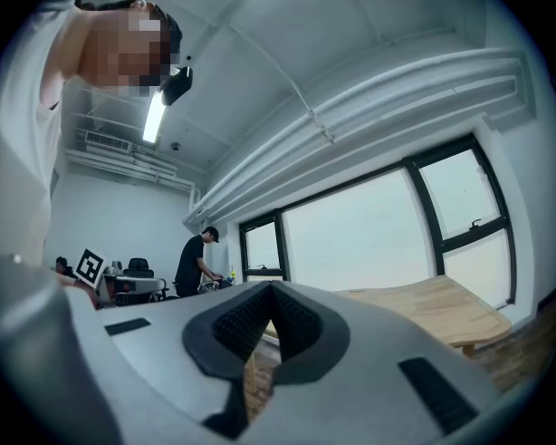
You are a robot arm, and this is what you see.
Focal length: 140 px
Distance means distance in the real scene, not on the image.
How far would I have to move to get from the point at 160,173 to the point at 262,158 in a straight line? Round it. Spell it out.

Two hundred thirty-one centimetres.

So how far away from us is the point at 206,252 in this picture? Round it. Spell it out.

Two hundred fifty-four centimetres.

Are the camera and the point at 229,236 more than 100 centimetres apart?

Yes.

Depth to the point at 150,241, please. Round it. Spell it out.

One hundred ninety-six centimetres.

How far off is the point at 160,173 from whoever took this picture? Round it. Spell it out.

Two hundred three centimetres.

Distance from camera: which is greater, the point at 195,188 or the point at 262,158?

The point at 195,188.

